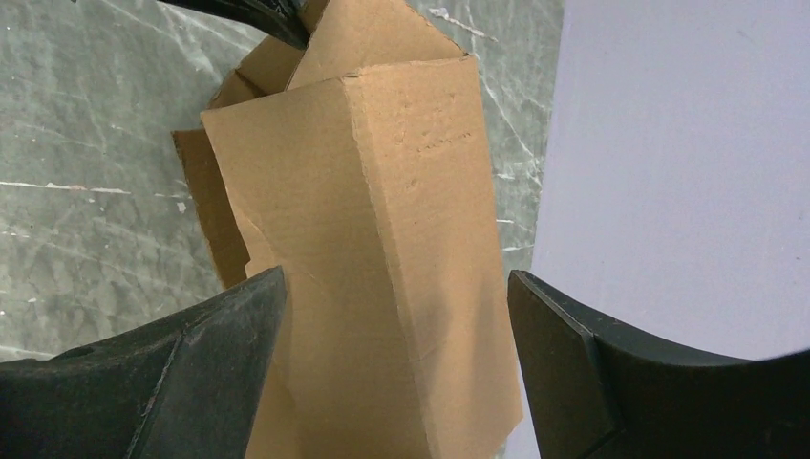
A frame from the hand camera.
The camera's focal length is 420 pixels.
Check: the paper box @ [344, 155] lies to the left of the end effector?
yes

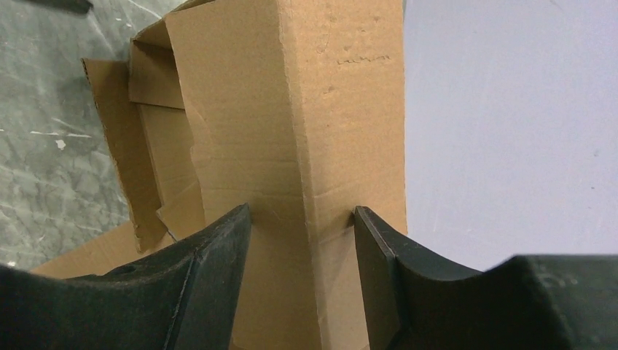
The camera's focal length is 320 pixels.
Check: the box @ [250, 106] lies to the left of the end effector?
yes

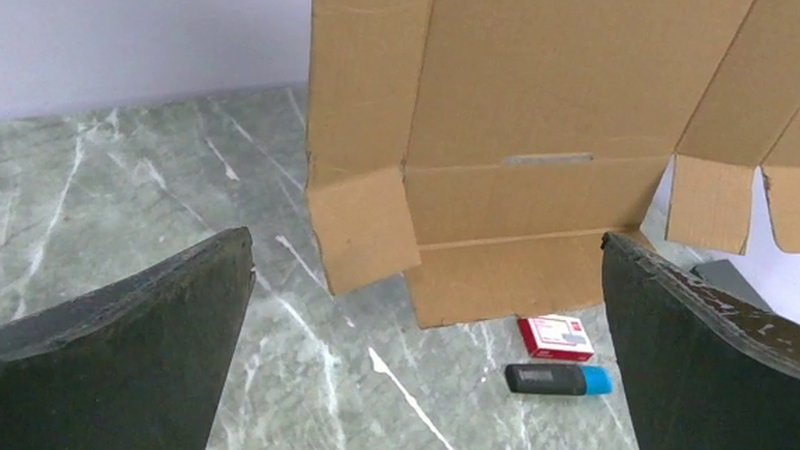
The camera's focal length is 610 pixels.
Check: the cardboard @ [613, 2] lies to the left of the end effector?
no

